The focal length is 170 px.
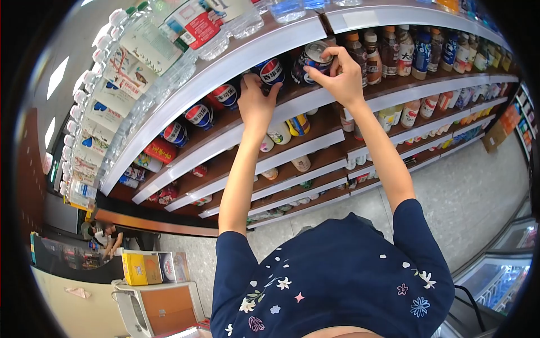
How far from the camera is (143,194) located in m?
0.571

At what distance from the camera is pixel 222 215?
1.136 feet

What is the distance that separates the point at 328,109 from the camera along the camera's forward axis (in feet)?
1.755

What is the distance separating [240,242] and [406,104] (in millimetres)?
730

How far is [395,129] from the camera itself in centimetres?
63.0

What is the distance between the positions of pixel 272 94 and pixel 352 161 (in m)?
0.702

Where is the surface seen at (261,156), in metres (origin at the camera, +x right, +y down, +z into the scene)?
(-0.065, -0.083, 0.586)

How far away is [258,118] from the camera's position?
0.308 m

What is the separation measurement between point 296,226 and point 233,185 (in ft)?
4.279

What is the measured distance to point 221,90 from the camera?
0.339 m

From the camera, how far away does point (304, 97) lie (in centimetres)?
34.6

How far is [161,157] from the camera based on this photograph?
0.429m

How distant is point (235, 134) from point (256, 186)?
517 mm

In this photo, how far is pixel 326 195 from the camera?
1309 mm

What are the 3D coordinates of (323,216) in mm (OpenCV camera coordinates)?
(389, 320, 1474)

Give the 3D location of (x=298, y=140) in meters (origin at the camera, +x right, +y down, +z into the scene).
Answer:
(0.060, -0.131, 0.560)
